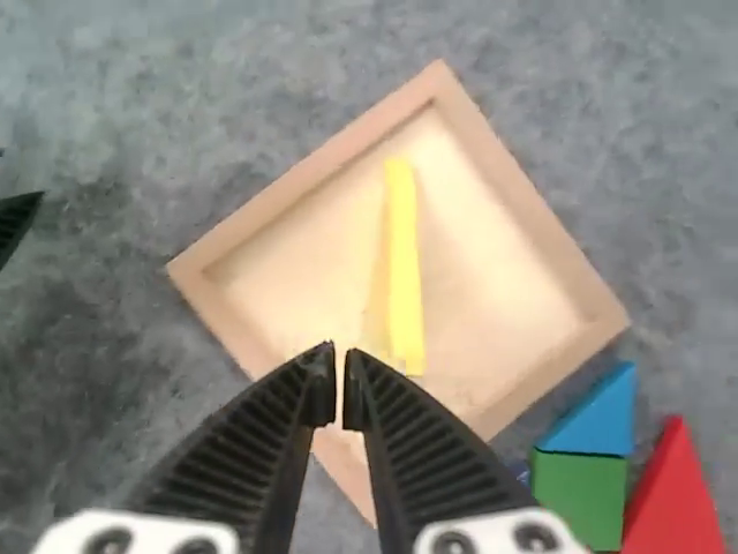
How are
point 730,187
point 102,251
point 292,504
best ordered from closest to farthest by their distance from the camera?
point 292,504
point 102,251
point 730,187

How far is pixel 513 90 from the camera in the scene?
197mm

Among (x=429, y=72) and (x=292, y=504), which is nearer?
(x=292, y=504)

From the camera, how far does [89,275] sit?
0.183 meters

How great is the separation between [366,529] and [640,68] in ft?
0.661

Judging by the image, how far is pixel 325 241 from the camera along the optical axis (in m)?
0.189

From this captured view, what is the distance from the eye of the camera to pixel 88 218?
183 millimetres

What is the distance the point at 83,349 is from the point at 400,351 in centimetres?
11.0

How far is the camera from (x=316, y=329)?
0.615 feet

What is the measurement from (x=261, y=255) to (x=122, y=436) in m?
0.078

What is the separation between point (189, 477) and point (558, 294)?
15.4 cm

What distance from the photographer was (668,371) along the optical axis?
0.666 feet

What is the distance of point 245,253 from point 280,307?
0.023 m

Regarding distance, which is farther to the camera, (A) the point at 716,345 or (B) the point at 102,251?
(A) the point at 716,345

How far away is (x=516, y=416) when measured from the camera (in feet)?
0.620

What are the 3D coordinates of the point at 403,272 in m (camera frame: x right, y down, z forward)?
(0.014, 0.001, 0.183)

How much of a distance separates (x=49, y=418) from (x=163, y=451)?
41 mm

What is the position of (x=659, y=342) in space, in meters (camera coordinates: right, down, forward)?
(0.114, 0.027, 0.202)

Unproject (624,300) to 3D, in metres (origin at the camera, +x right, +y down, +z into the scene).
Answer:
(0.100, 0.011, 0.201)

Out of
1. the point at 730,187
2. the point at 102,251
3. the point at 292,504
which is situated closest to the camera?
the point at 292,504

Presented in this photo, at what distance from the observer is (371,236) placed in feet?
0.621

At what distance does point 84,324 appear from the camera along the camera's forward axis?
18.3cm

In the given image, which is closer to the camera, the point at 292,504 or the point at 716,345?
the point at 292,504
